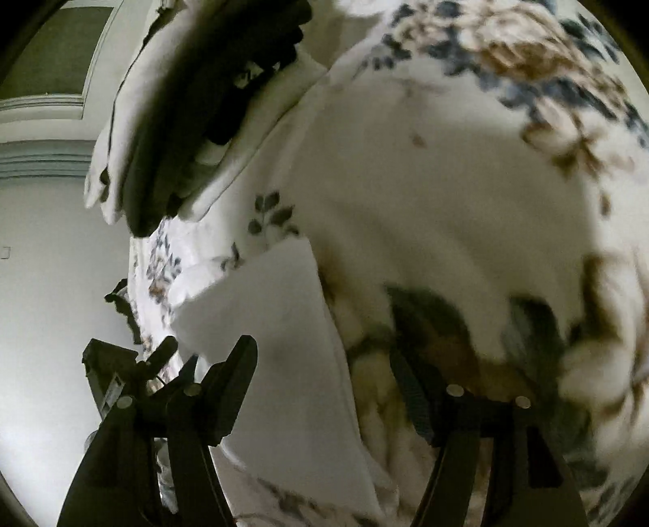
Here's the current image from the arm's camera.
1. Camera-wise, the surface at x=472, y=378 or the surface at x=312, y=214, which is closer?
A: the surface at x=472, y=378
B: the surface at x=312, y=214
A
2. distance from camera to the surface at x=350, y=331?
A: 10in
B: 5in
B
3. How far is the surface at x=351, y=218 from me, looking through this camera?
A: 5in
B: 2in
A
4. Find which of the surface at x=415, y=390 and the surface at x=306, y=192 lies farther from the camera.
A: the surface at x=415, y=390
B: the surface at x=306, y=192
B
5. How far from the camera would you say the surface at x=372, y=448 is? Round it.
4in
